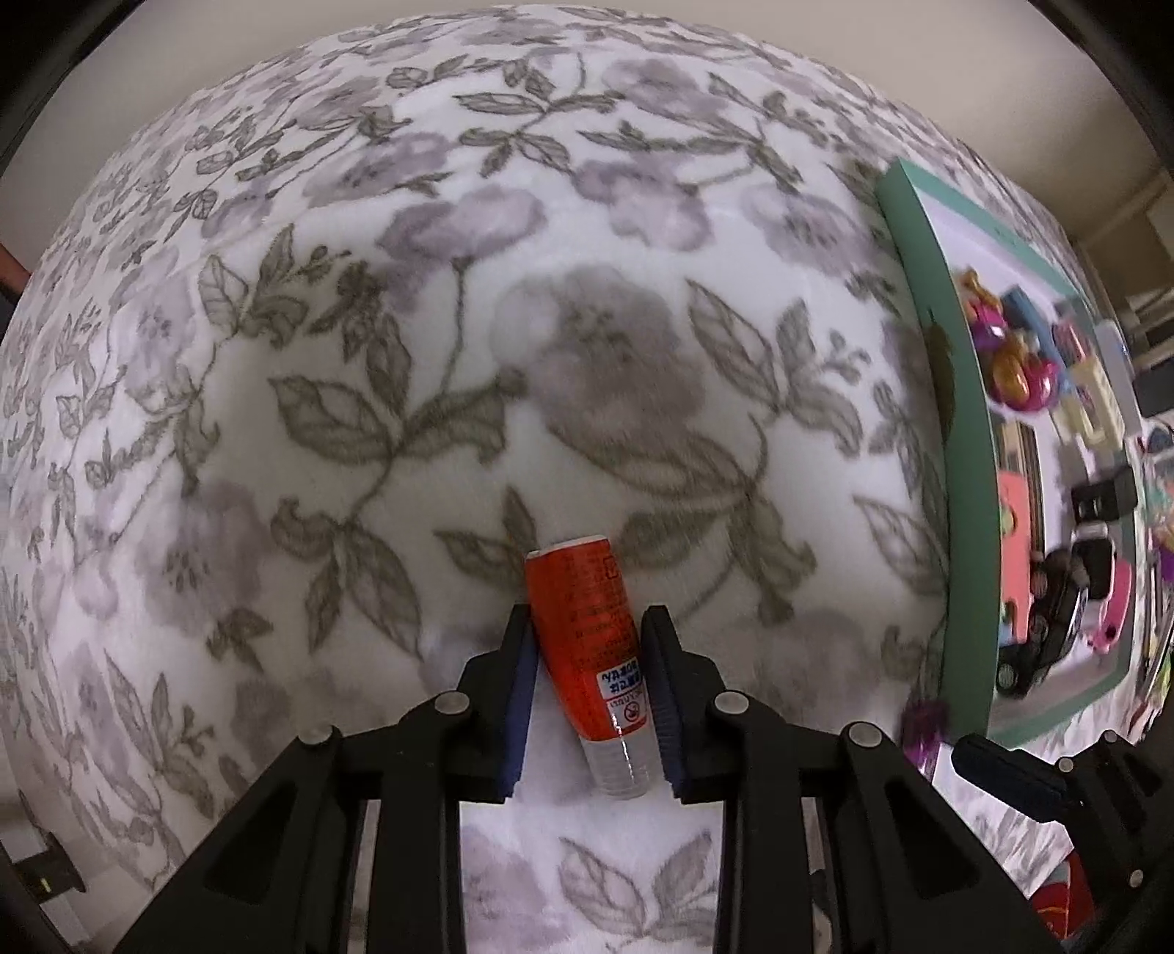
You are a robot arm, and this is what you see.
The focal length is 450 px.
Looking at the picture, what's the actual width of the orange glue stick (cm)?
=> 2.3 cm
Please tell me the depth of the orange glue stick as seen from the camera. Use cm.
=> 11.2 cm
